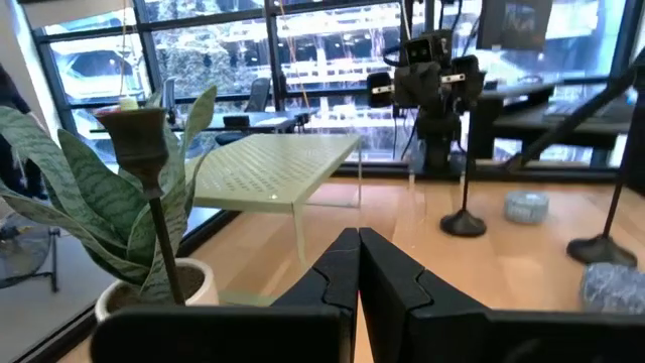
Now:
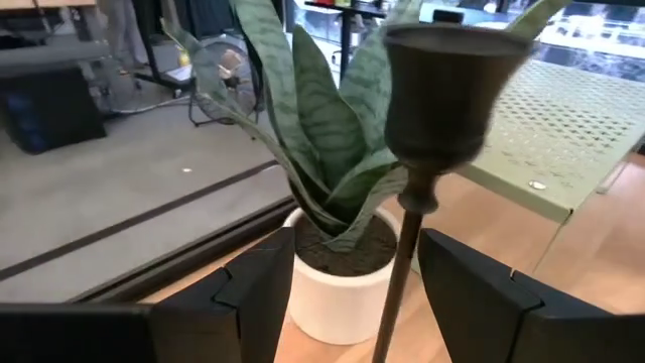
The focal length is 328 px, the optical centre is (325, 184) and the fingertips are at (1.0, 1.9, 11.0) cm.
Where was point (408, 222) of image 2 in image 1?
[156, 206]
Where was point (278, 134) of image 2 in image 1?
[68, 215]
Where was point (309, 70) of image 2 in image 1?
[80, 158]
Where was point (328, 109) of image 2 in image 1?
[105, 183]
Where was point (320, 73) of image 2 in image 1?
[89, 158]
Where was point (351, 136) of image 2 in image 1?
[131, 198]
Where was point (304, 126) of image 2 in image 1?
[90, 204]
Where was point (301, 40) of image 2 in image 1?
[66, 139]
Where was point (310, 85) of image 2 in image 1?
[84, 169]
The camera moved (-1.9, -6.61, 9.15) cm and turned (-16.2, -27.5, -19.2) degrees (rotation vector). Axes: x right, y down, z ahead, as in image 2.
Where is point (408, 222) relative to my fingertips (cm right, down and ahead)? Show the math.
Same point in image 1: (156, 206)
Lens distortion: small
Without the rotation = (156, 206) rotated by (16.2, 27.5, 19.2) degrees = (339, 87)
Parallax in y = 87 - 222 = -135 px
Pixels from centre = 87 - 184 = -97 px
Depth = (focal length × move down - pixels from centre × move ahead) / parallax = (328 × (-6.61) - (-97) × 9.15) / (-135) = (-2168.08 - (-887.55)) / (-135) = -1280.53 / (-135) = 9.5 cm
Right of the camera = (x - centre x) × depth / focal length = (408 - 325) × 9.5 / 328 = 2.4 cm
Down from the camera = (y - centre y) × depth / focal length = (222 - 184) × 9.5 / 328 = 1.1 cm
From the fingertips = (right, down, depth) - fingertips = (2.4, 1.1, 9.5) - (1.0, 1.9, 11.0) = (1.4, -0.8, -1.5) cm
If I closed now, would that point be between the fingertips? maybe
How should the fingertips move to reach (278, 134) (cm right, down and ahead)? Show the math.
Same point in image 1: (68, 215)
Lens distortion: small
Without the rotation = (68, 215) rotated by (16.2, 27.5, 19.2) degrees = (274, 76)
Parallax in y = 76 - 134 = -58 px
Pixels from centre = 76 - 184 = -108 px
Depth = (focal length × move down - pixels from centre × move ahead) / parallax = (328 × (-6.61) - (-108) × 9.15) / (-58) = (-2168.08 - (-988.2)) / (-58) = -1179.88 / (-58) = 20.3 cm
Right of the camera = (x - centre x) × depth / focal length = (278 - 325) × 20.3 / 328 = -2.9 cm
Down from the camera = (y - centre y) × depth / focal length = (134 - 184) × 20.3 / 328 = -3.1 cm
From the fingertips = (right, down, depth) - fingertips = (-2.9, -3.1, 20.3) - (1.0, 1.9, 11.0) = (-3.9, -5.0, 9.3) cm
If I closed now, would that point be between the fingertips? no
